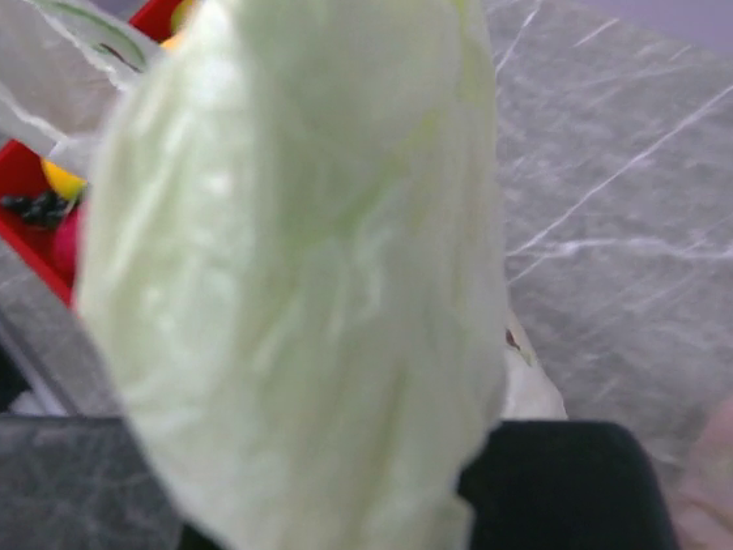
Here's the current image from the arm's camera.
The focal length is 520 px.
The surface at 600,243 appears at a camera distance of 48 cm.
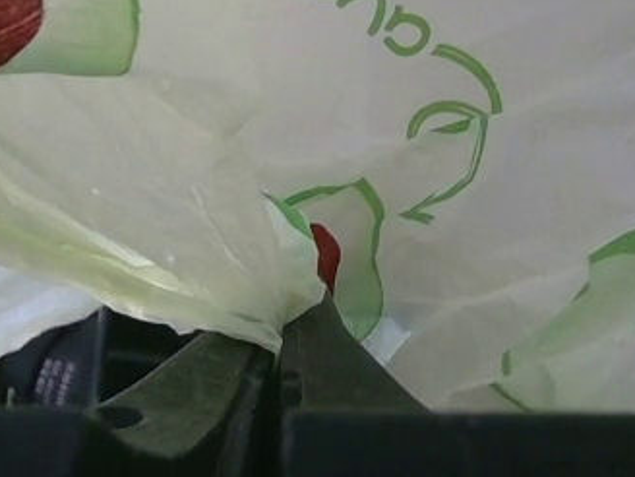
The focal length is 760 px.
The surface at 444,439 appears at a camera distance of 3 cm.
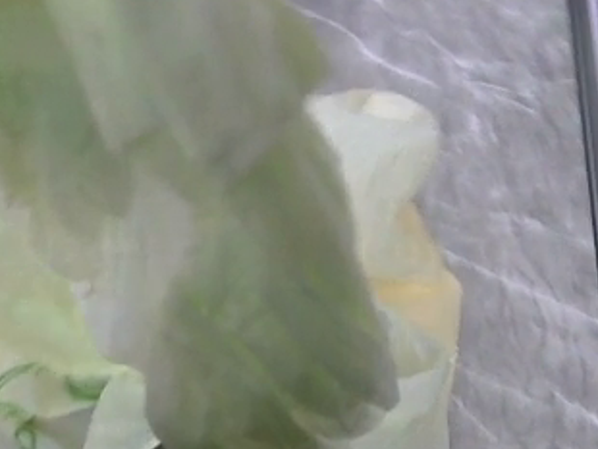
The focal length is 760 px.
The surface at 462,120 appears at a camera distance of 40 cm.
